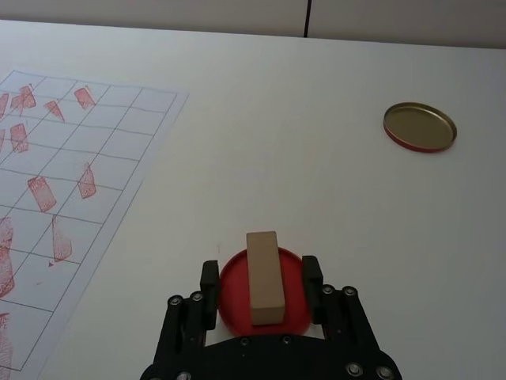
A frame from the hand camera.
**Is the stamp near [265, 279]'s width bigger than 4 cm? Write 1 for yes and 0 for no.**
0

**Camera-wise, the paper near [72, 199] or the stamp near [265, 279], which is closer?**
The stamp.

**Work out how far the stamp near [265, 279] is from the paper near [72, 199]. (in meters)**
About 0.175 m.

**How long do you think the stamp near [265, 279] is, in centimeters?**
About 5.0 cm.

